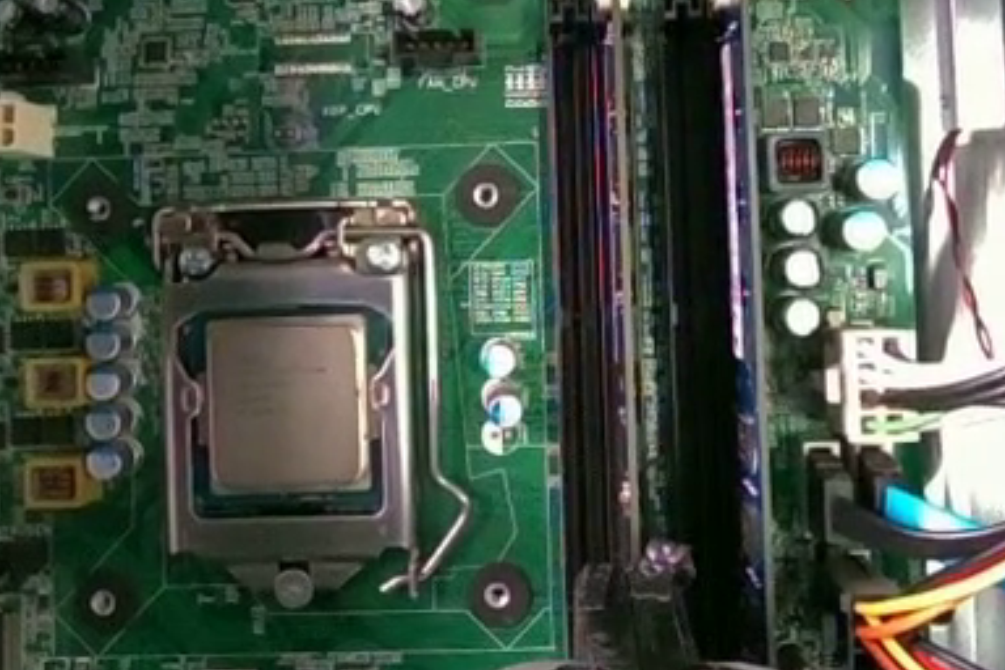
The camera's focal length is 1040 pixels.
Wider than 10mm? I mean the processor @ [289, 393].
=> Yes
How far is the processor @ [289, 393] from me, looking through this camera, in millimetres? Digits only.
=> 191
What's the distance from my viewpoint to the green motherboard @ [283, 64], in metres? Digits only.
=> 0.20
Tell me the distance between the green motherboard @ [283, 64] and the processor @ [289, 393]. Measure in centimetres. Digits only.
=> 6
